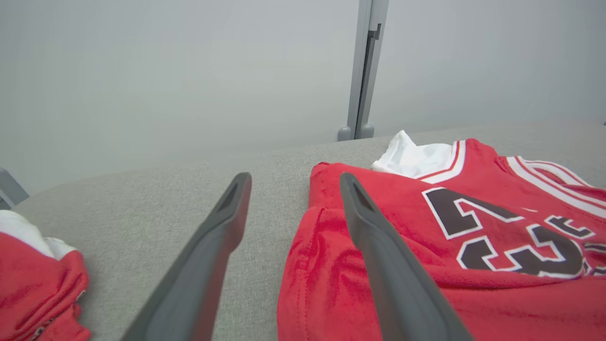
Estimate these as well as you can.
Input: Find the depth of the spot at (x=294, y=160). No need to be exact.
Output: It's 34 centimetres away.
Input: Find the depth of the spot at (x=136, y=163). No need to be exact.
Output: It's 63 centimetres away.
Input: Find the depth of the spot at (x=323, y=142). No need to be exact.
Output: It's 69 centimetres away.
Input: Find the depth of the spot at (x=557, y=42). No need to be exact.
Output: It's 62 centimetres away.
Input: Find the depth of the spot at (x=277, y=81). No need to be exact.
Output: It's 57 centimetres away.
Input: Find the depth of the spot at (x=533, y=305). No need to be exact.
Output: It's 14 centimetres away.
